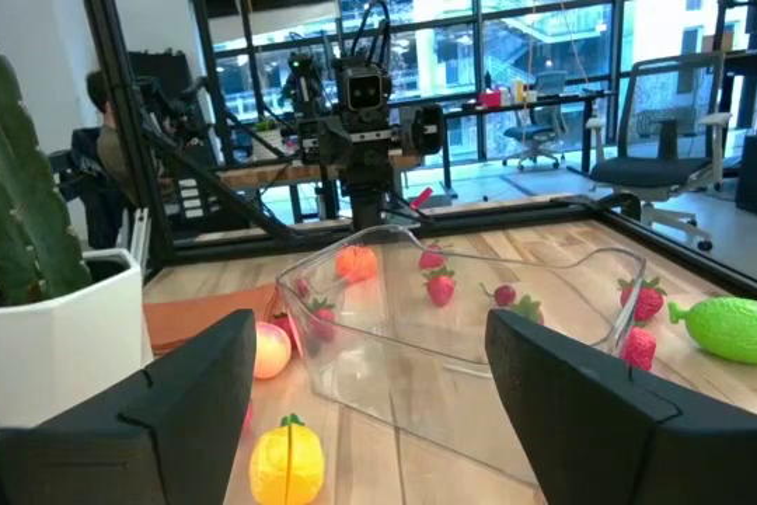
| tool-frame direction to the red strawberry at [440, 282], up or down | down |
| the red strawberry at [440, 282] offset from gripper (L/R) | right: 0.092 m |
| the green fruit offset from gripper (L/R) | right: 0.304 m |
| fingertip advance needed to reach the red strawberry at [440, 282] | 0.334 m |
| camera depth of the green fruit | 0.357 m |
